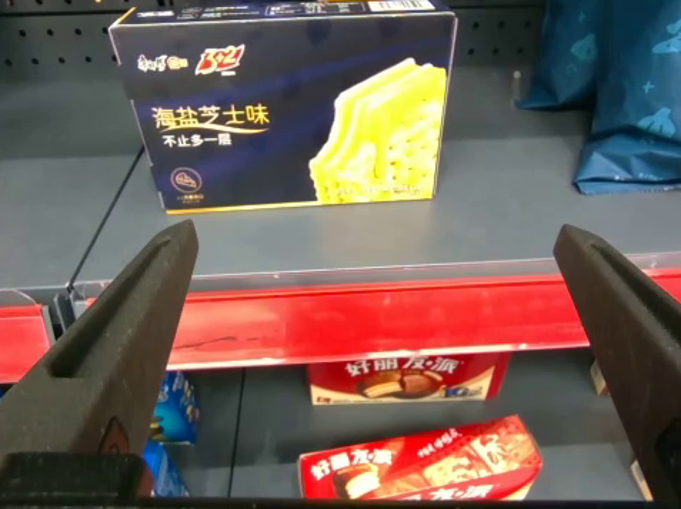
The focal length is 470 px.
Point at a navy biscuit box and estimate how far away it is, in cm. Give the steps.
Pixel: (284, 111)
Opposite edges: (134, 112), (445, 95)
Size in pixels = sqrt((445 - 134)^2 + (112 - 95)^2) = 311 px
True size: about 16.9 cm
Distance = focal length * true size / size in pixels = 470 * 16.9 / 311 = 25.5 cm
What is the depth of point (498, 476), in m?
0.46
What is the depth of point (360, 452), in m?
0.48
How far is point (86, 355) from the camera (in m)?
0.08
